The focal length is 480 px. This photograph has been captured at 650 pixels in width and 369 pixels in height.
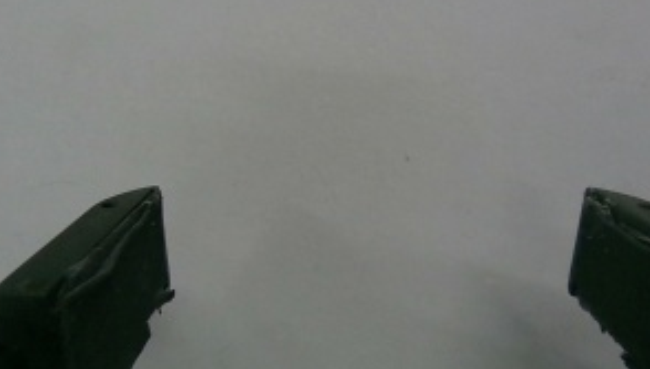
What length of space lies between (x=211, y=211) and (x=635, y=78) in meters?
0.14

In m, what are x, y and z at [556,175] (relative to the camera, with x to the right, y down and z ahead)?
(0.066, -0.003, 0.136)

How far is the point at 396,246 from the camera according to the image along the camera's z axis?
12.7 cm

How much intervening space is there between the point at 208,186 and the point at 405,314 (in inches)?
2.51

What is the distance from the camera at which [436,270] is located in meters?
0.12

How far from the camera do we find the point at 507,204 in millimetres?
132

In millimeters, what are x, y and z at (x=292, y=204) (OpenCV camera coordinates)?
(-9, 5, 133)

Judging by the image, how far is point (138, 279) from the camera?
0.08 metres

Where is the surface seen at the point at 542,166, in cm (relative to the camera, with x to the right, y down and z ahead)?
(6.3, -0.5, 13.8)

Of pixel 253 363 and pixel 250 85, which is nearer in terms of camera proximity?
pixel 253 363

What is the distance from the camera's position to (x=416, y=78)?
154 mm

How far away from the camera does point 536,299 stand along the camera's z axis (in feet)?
0.39

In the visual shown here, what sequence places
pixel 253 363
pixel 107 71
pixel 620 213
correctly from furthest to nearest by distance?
pixel 107 71 → pixel 253 363 → pixel 620 213

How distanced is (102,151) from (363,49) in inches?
3.47

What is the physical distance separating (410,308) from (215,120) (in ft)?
0.26

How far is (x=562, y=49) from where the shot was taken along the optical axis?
0.524ft

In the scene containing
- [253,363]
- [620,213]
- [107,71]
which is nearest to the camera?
[620,213]

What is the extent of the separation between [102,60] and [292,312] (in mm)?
106

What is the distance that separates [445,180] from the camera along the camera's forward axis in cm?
13.6

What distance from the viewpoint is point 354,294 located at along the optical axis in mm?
121

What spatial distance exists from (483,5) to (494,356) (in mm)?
120

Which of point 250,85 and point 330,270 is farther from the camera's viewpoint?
point 250,85
